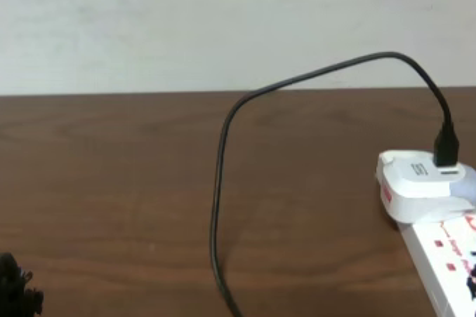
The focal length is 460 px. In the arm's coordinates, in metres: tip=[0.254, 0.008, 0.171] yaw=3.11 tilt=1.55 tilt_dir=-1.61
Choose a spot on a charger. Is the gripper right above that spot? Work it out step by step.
Charger: at (412, 187)
Where the gripper would land: below the image
Offset right in the image: about 0.116 m
Offset up in the image: about 0.210 m
Image right, in the arm's axes = (cos(yaw), sin(yaw)) = (cos(3.11), sin(3.11)) = (-1.000, 0.032)
Image up, in the arm's axes = (-sin(yaw), cos(yaw)) = (-0.032, -1.000)
Move = offset right * image right + offset up * image up = 0.116 * (-1.000, 0.032) + 0.210 * (-0.032, -1.000) = (-0.123, -0.206) m
New position = tip + move = (0.254, 0.008) + (-0.123, -0.206) = (0.131, -0.198) m
Length of the move = sqrt((-0.123)^2 + (-0.206)^2) = 0.240 m
Lined up (within 0.02 m)? 0.240 >= 0.02, so no
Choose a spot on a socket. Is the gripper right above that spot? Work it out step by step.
Socket: at (443, 241)
Where the gripper would land: below the image
Offset right in the image: about 0.132 m
Offset up in the image: about 0.182 m
Image right, in the arm's axes = (cos(yaw), sin(yaw)) = (cos(3.11), sin(3.11)) = (-1.000, 0.032)
Image up, in the arm's axes = (-sin(yaw), cos(yaw)) = (-0.032, -1.000)
Move = offset right * image right + offset up * image up = 0.132 * (-1.000, 0.032) + 0.182 * (-0.032, -1.000) = (-0.138, -0.178) m
New position = tip + move = (0.254, 0.008) + (-0.138, -0.178) = (0.116, -0.170) m
Length of the move = sqrt((-0.138)^2 + (-0.178)^2) = 0.225 m
Lined up (within 0.02 m)? 0.225 >= 0.02, so no
